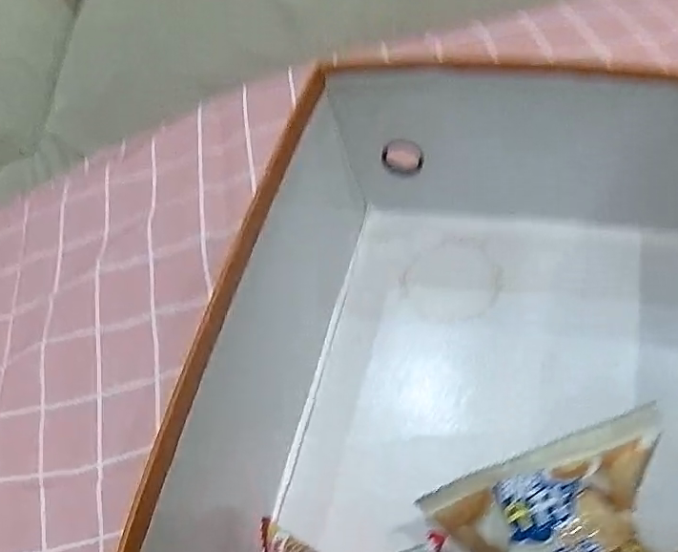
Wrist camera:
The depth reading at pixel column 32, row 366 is 0.427 m.
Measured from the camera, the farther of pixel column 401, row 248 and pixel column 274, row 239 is pixel column 401, row 248.
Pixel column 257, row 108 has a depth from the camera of 0.537 m.
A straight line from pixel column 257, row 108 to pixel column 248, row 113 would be 0.008 m long.
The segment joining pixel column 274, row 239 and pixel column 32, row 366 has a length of 0.212 m.
